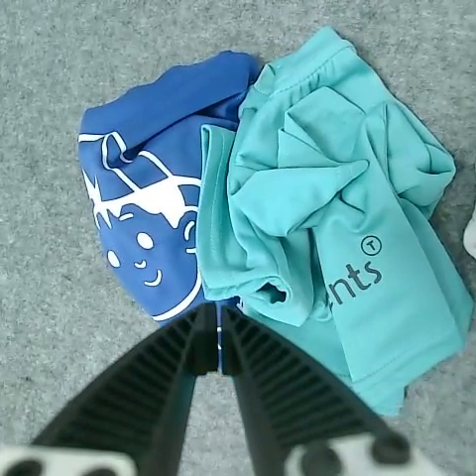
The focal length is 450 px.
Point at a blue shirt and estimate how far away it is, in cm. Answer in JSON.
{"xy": [141, 217], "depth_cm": 26.5}
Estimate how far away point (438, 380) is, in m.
0.273
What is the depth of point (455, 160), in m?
0.282
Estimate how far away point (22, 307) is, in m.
0.343
